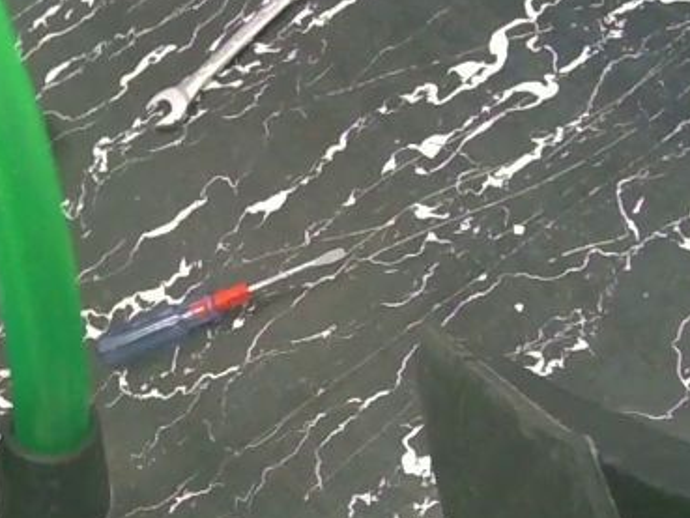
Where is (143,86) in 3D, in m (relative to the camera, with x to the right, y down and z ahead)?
(-0.155, -0.132, 0.604)

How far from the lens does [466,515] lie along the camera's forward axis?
0.414 feet

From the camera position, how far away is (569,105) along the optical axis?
1.708ft

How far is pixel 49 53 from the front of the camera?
0.65 m

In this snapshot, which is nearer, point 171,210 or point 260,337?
point 260,337

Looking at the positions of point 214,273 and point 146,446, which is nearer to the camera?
point 146,446

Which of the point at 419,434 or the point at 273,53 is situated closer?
the point at 419,434

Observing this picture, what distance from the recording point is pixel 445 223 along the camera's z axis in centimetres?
49.9

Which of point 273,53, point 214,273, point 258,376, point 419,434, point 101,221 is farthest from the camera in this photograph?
point 273,53

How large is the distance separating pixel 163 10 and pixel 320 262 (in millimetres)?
280

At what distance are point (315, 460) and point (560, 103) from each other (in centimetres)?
26.4

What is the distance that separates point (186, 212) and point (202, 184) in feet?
0.08

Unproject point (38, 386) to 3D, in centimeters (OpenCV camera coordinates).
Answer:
(-4.5, 1.9, 11.6)

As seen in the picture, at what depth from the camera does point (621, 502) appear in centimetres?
8.4

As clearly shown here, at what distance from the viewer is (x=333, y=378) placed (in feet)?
1.54

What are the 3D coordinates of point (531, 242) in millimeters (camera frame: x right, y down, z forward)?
(104, -10, 483)

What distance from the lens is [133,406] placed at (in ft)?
1.58

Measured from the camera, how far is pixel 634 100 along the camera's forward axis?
513 millimetres

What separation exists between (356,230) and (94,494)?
383mm

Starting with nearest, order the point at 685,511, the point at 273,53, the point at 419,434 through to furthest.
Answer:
the point at 685,511 < the point at 419,434 < the point at 273,53

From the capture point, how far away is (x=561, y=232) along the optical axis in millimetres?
482

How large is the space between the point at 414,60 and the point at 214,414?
272mm

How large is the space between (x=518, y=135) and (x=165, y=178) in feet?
0.77
